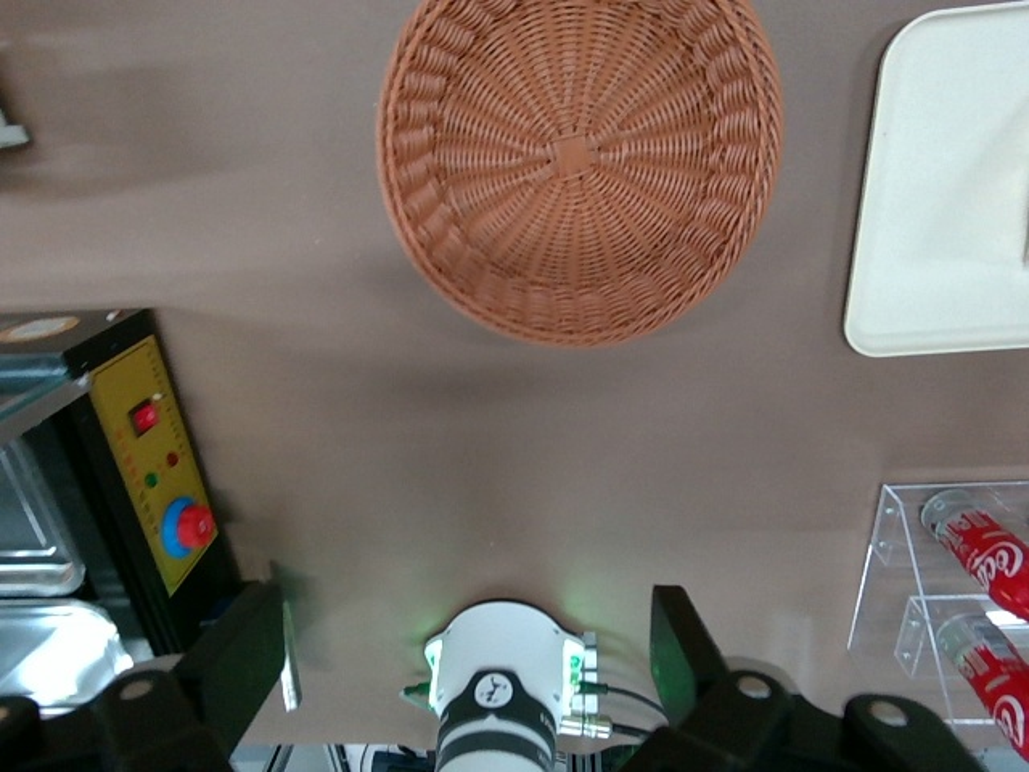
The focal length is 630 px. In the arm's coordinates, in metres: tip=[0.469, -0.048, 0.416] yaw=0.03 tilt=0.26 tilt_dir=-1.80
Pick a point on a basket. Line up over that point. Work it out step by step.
Basket: pixel (581, 148)
Where the gripper would land: (532, 263)
Error right in the picture ≈ 0.039 m
Error up in the picture ≈ 0.091 m
Picture right, in the arm's axes = (cos(yaw), sin(yaw)) = (cos(0.03), sin(0.03)) = (1.000, 0.030)
Picture up, in the arm's axes = (-sin(yaw), cos(yaw)) = (-0.030, 1.000)
Move = error right × picture right + error up × picture up = 0.039 × (1.000, 0.030) + 0.091 × (-0.030, 1.000) = (0.036, 0.092) m
Goal = tip + move = (0.469, -0.048) + (0.036, 0.092) = (0.505, 0.044) m
Distance to move = √(0.036² + 0.092²) = 0.099 m
Lined up already (within 0.02 m)? 0.099 ≥ 0.02, so no
